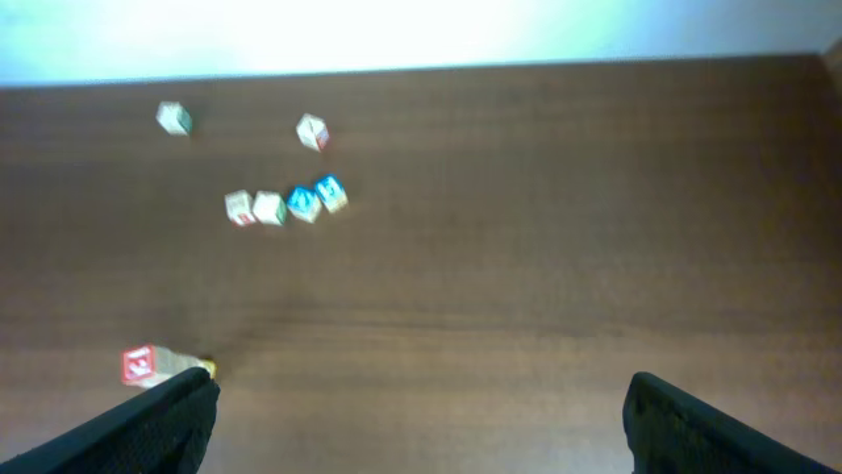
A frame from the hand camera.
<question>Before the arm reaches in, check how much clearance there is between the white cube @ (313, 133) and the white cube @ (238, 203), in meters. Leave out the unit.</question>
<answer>0.109</answer>
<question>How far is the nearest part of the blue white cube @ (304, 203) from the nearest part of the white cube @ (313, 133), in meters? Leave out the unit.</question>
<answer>0.082</answer>
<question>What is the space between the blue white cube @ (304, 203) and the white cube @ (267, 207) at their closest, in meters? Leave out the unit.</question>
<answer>0.009</answer>
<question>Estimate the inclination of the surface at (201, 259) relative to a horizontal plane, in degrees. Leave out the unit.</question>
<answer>0</answer>
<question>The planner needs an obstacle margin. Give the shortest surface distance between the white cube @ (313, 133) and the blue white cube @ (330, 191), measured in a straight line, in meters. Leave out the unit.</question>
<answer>0.068</answer>
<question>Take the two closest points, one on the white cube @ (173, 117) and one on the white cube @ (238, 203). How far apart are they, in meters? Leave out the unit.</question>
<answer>0.160</answer>
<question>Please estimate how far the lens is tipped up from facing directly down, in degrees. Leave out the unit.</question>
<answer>23</answer>
